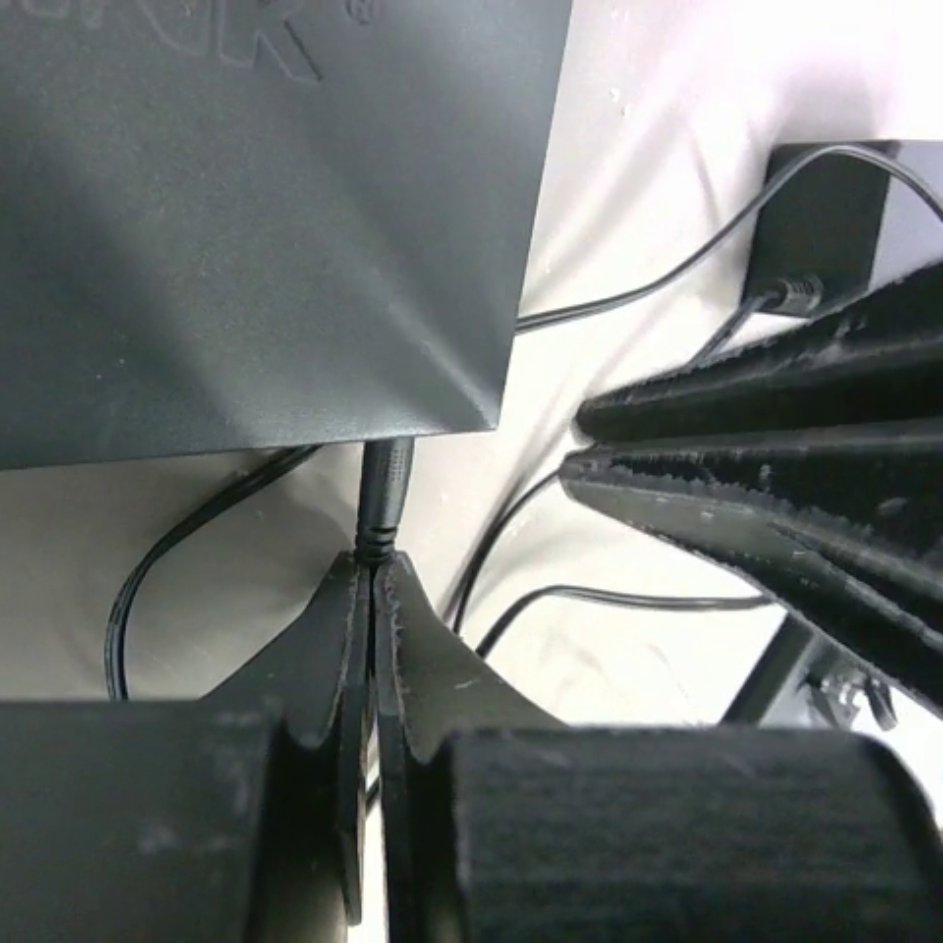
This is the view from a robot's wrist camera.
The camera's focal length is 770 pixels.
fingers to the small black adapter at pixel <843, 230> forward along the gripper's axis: 0.09 metres
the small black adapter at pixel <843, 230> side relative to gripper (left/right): Right
